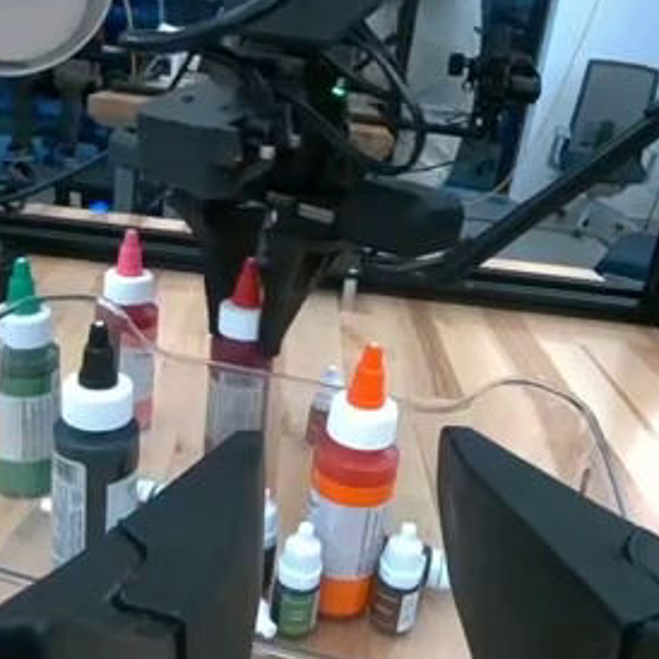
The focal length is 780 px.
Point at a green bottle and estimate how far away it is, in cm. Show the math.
Position in the image: (22, 352)
Edge pixels: (24, 258), (24, 496)
Size in pixels = 496 - 258 = 238 px
Actual size ~ 12.0 cm
Distance = focal length * actual size / size in pixels = 780 * 12.0 / 238 = 39.3 cm
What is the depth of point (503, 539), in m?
0.081
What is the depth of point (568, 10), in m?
4.267
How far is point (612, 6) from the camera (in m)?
4.237
